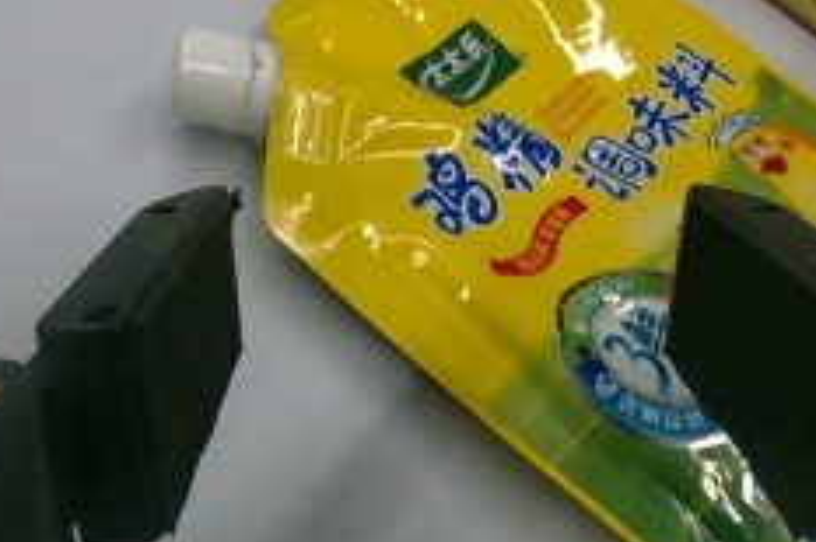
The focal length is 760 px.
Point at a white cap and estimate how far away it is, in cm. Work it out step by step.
Pixel: (225, 64)
Opposite edges: (176, 73), (276, 93)
Size in the image = sqrt((276 - 176)^2 + (93 - 73)^2) = 102 px
Physical size: about 2.1 cm
Distance = focal length * physical size / size in the image = 760 * 2.1 / 102 = 15.6 cm
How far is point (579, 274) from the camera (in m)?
0.165
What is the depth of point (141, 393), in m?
0.069
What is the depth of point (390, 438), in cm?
15.2
